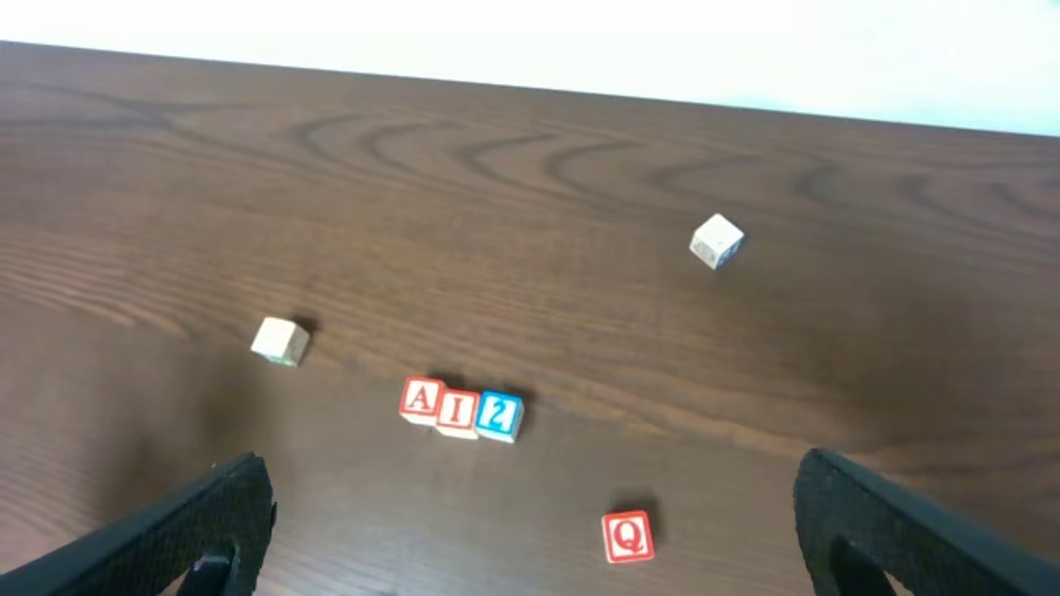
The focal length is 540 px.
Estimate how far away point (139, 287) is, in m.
0.530
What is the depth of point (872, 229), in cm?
47.9
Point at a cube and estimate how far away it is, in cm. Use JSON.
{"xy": [719, 237], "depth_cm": 45.7}
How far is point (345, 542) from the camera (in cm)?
40.7
